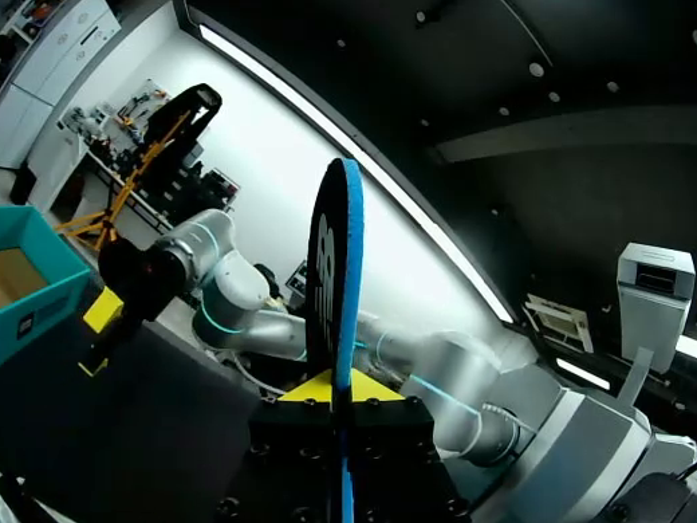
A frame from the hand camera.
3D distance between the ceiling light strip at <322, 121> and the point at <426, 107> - 1.1m
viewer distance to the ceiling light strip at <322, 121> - 2.7m
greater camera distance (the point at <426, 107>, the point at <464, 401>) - the point at <426, 107>
